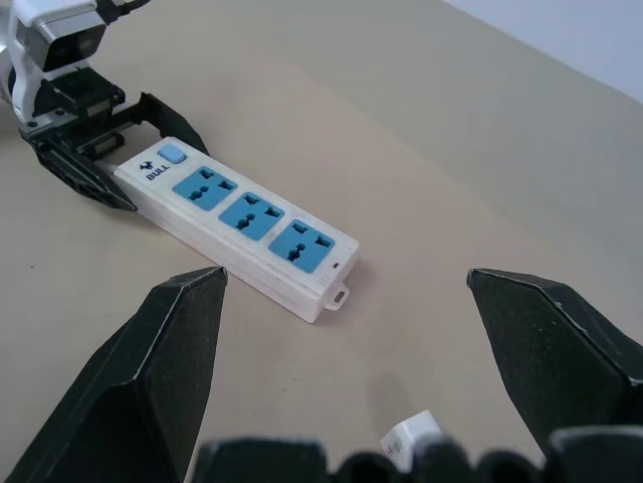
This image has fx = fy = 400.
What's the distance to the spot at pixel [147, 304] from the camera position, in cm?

7.1 cm, roughly.

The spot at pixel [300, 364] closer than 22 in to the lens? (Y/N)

Y

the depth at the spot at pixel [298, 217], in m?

0.272 m, roughly.

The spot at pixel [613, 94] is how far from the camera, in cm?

It's roughly 56.8 cm from the lens.

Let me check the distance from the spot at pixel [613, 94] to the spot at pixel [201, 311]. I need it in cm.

Close to 70.2 cm.

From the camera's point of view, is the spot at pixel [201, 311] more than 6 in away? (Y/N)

N

